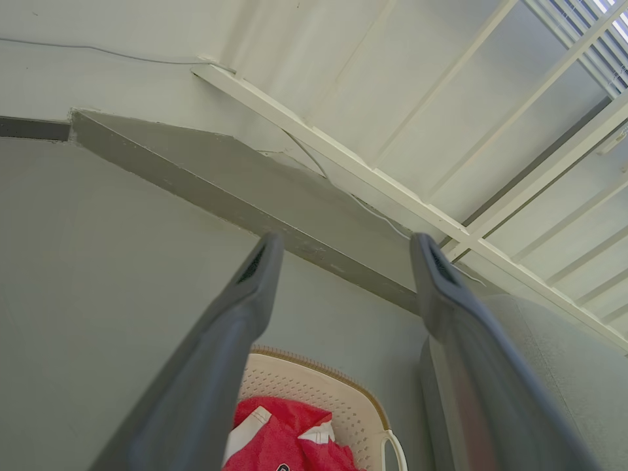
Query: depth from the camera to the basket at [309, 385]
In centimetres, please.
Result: 51.7
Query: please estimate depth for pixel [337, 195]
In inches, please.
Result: 40.0
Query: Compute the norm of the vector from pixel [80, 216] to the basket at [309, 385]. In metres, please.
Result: 0.495
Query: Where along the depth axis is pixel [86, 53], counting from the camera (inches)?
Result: 21.9
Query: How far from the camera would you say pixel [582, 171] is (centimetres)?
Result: 85.8
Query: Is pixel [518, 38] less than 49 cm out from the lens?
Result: No.
